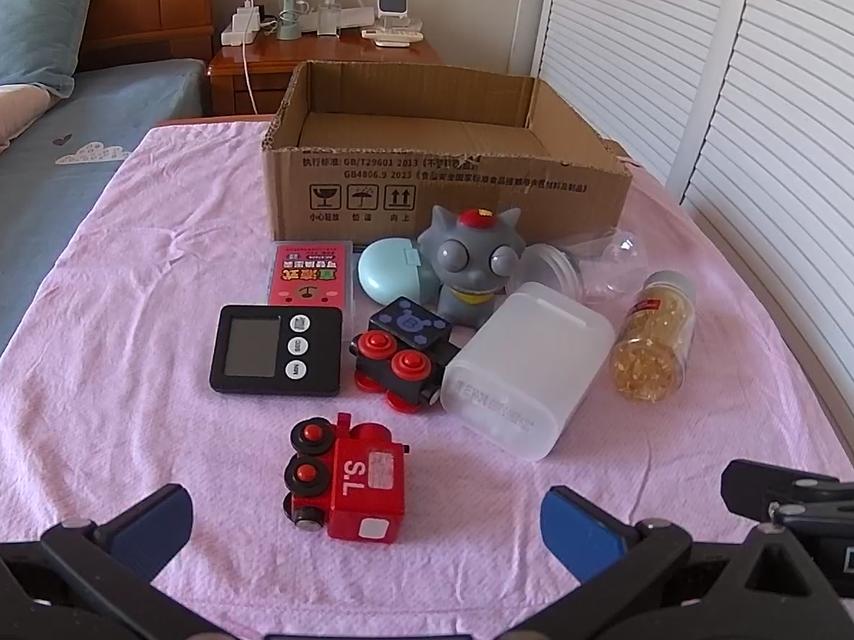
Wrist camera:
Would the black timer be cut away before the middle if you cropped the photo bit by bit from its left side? Yes
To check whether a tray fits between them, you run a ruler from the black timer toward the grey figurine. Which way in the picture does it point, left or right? Right
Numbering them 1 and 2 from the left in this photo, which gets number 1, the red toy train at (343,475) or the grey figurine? The red toy train
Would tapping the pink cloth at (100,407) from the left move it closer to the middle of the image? Yes
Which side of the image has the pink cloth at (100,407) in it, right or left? Left
